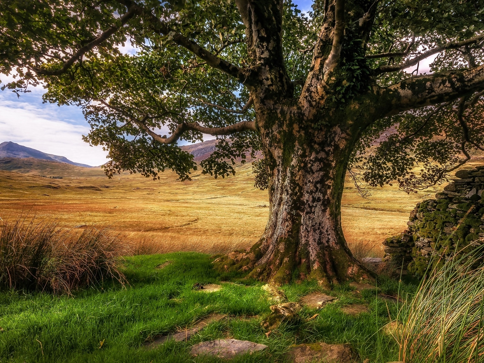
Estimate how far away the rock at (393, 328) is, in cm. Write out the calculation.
Endpoints: (384, 333), (401, 322)
True size ≈ 28.6 cm
Size in the image = √((401 - 384)² + (333 - 322)²) = 20 px
Focal length ≈ 240 px
Distance = focal length · true size / size in the image = 240 · 28.6 / 20 = 343.2 cm
